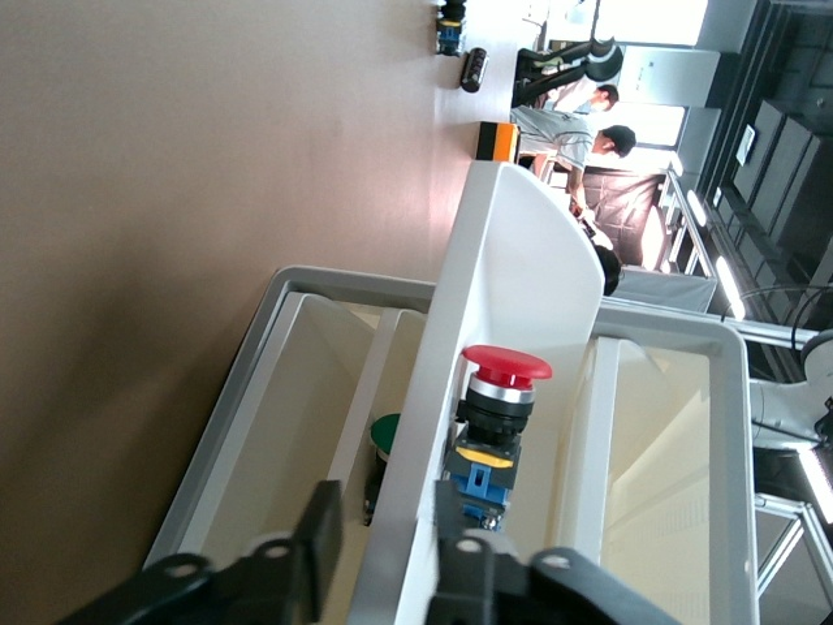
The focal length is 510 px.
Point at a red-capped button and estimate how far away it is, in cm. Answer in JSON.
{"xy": [504, 367], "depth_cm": 20.4}
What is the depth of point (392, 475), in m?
0.152
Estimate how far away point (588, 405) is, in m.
0.277
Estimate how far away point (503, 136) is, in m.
0.972
